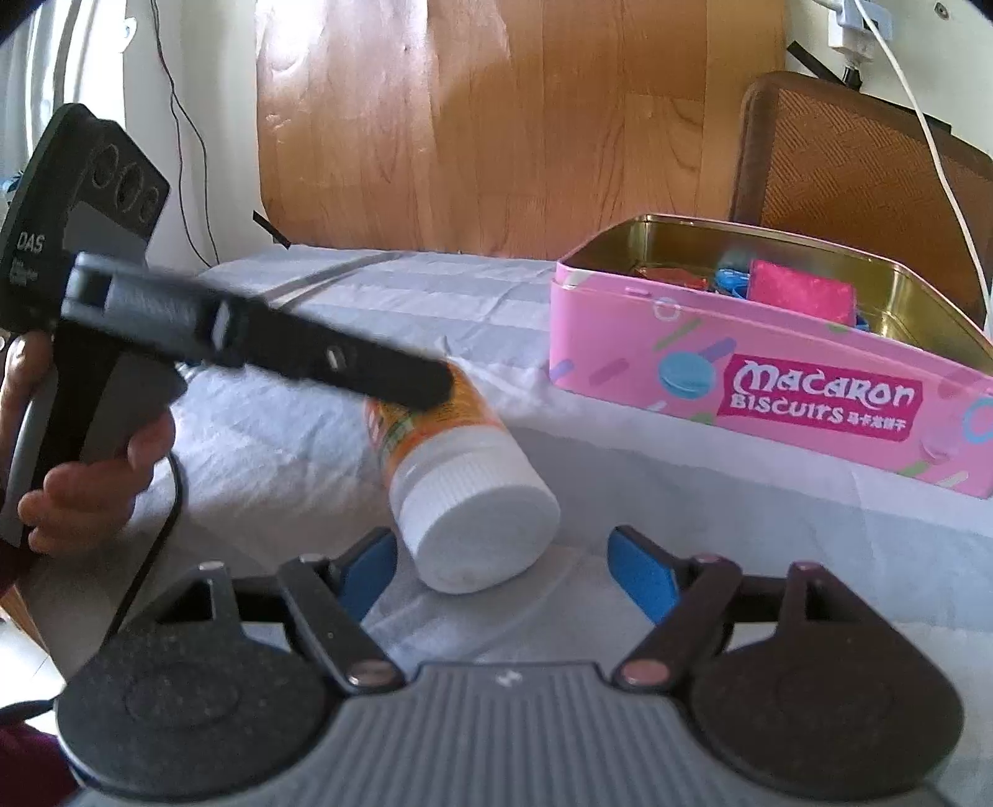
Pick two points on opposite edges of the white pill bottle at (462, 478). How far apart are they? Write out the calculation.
Real size ~ 4.0 cm
Endpoints: (392, 511), (521, 451)
Size in the image = sqrt((521 - 392)**2 + (511 - 451)**2) = 142 px
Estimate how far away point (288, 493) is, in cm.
18.9
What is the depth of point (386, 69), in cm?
43.0
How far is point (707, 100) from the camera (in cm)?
35.3
